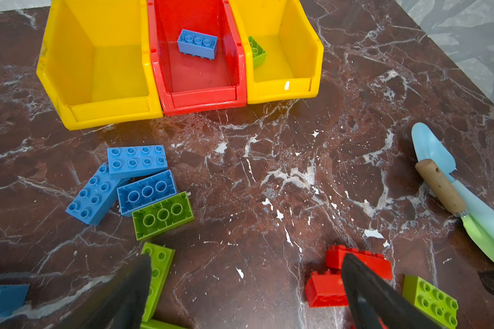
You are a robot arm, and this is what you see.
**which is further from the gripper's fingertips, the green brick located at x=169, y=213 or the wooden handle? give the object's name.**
the wooden handle

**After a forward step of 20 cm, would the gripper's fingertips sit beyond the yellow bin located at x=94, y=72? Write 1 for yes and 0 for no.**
0

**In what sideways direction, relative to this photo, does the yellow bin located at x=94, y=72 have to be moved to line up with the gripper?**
right

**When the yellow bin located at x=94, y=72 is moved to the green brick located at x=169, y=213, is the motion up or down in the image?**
down

